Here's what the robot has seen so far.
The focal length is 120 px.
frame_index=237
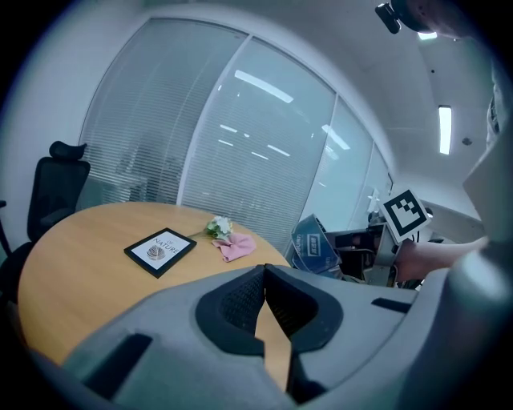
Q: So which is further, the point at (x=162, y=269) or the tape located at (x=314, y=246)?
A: the point at (x=162, y=269)
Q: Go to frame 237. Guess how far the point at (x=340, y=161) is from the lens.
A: about 46.7 in
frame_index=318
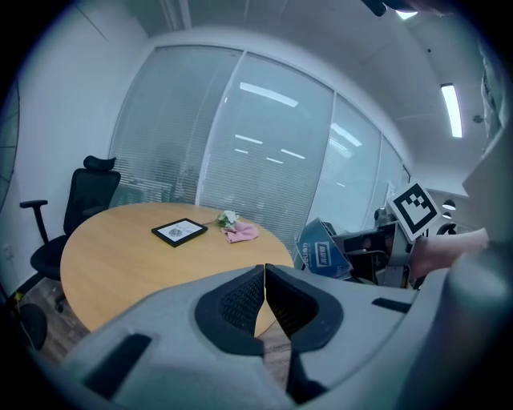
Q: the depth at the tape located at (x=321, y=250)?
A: about 5.3 in
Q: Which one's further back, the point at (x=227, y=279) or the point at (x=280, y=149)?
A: the point at (x=280, y=149)
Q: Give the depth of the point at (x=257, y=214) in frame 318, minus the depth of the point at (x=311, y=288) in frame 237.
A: 40.6 in
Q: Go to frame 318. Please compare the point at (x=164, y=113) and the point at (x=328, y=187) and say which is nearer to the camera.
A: the point at (x=164, y=113)
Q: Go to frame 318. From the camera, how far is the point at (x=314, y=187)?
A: about 45.2 in
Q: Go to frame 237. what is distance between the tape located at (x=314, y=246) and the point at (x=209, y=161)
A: about 32.7 in
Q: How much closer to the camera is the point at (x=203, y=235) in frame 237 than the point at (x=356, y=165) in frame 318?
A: 27.3 in
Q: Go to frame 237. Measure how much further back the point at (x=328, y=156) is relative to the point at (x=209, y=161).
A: about 13.1 in
